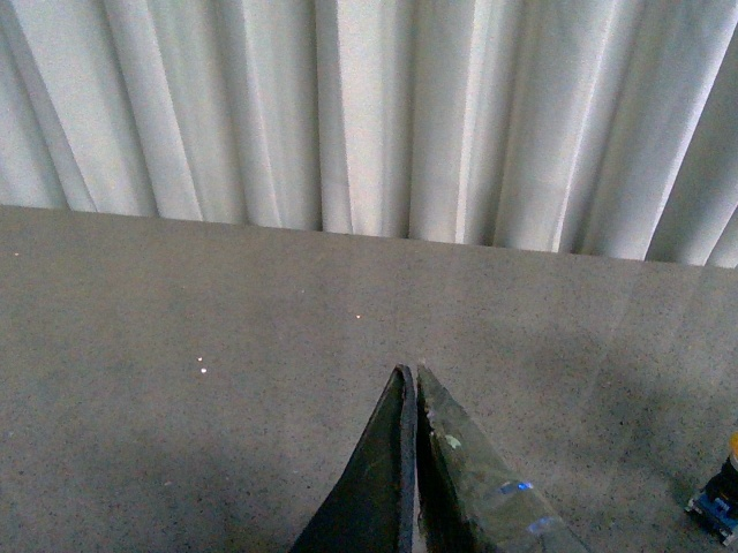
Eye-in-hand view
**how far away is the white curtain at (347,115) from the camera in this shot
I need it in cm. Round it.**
58cm.

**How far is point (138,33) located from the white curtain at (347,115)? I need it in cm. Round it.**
27cm.

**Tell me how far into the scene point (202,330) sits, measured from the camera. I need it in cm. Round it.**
50cm.

